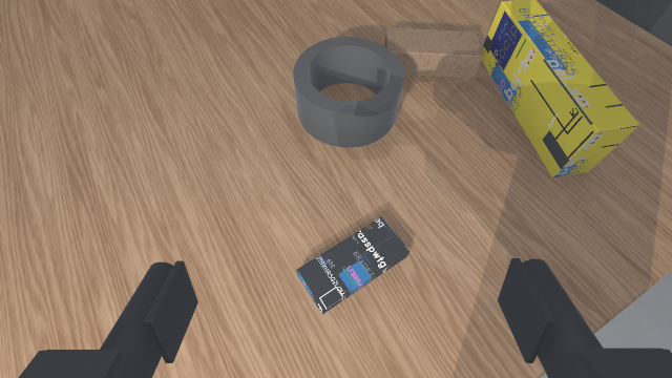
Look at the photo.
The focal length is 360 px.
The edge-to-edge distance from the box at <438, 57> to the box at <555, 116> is 1.1 cm.
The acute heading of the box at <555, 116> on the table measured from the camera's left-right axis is 79 deg.
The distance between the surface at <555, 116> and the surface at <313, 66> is 22.6 cm.
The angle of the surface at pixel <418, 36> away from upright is 90 deg.
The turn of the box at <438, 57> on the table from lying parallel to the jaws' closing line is 4 deg.
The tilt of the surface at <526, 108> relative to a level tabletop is 90 deg.
